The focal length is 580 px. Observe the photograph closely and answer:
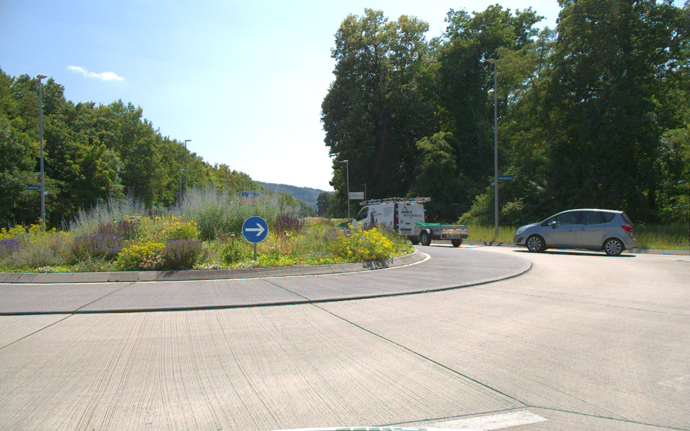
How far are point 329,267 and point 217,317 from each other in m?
4.99

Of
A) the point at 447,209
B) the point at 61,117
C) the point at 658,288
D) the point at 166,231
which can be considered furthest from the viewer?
the point at 61,117

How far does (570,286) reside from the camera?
36.6 ft

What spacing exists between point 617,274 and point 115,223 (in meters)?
12.7

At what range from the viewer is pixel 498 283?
37.7 feet

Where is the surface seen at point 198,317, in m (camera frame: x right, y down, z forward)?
(-2.12, 1.40, 8.10)

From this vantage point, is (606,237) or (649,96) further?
(649,96)

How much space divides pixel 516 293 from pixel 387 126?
5591 cm

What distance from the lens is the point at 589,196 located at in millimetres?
36530

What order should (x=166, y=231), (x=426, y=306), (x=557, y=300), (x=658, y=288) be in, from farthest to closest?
(x=166, y=231) → (x=658, y=288) → (x=557, y=300) → (x=426, y=306)

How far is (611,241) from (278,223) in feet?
38.9

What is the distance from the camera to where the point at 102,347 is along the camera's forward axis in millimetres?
6331

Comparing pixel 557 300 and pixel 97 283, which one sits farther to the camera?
pixel 97 283

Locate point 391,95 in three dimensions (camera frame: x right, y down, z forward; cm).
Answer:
(410, -1103, 5770)

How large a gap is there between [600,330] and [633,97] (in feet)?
102

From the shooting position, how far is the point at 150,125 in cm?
7716

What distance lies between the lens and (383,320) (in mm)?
7782

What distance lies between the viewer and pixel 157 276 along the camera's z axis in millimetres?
11434

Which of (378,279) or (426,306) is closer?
(426,306)

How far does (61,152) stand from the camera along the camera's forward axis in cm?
5836

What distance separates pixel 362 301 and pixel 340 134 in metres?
50.6

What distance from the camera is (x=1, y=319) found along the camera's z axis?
7.97 metres

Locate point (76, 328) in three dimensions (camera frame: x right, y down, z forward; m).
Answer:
(-3.46, 1.41, 7.32)
